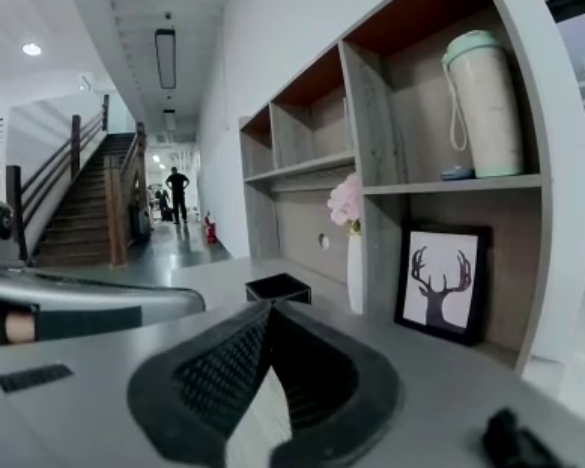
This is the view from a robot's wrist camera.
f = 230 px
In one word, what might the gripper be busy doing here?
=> Reaching
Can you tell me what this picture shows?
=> A black gripper reaches over a grey desk with built-in shelves holding a tumbler, a flower in a white vase and a framed deer picture, while a staircase and a hallway with people lie beyond.
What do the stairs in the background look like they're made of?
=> The stairs look like they're made of dark brown wood.
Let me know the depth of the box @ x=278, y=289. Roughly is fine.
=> 449 mm
